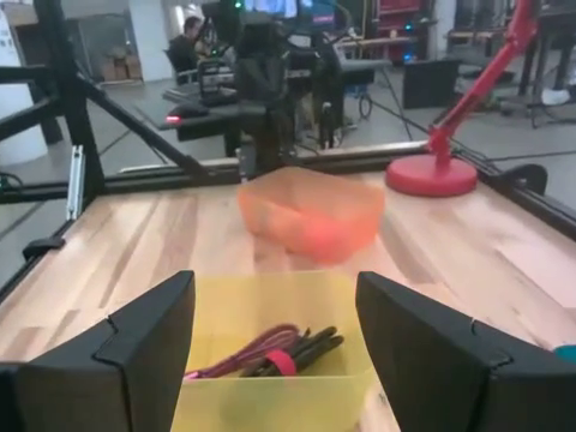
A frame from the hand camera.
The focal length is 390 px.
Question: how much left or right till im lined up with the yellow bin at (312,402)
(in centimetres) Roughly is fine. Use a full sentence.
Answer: Compared with the fingertips, the yellow bin at (312,402) sits off to the side by 4 centimetres right.

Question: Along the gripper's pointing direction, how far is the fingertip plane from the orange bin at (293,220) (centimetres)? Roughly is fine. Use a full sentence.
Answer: In the gripper's forward direction, the gap from the tips to the orange bin at (293,220) measures 39 centimetres.

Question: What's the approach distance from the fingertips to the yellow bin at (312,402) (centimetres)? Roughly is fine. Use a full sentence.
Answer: The yellow bin at (312,402) lies ahead of the gripper tips, along the gripper axis, by 11 centimetres.

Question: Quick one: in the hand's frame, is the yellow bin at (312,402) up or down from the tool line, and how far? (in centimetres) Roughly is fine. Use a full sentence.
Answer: In the gripper frame, the vertical correction needed to align with the yellow bin at (312,402) is 16 centimetres down.

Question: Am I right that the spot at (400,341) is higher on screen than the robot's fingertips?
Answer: No.

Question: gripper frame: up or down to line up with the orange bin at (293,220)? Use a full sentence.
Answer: In the tool frame, pointing straight at the orange bin at (293,220) requires the gripper to move down.

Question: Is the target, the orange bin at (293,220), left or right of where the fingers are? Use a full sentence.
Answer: Horizontally, the orange bin at (293,220) is offset from the gripper to the right.

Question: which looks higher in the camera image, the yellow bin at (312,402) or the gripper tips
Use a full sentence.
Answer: The gripper tips are higher in the camera image.

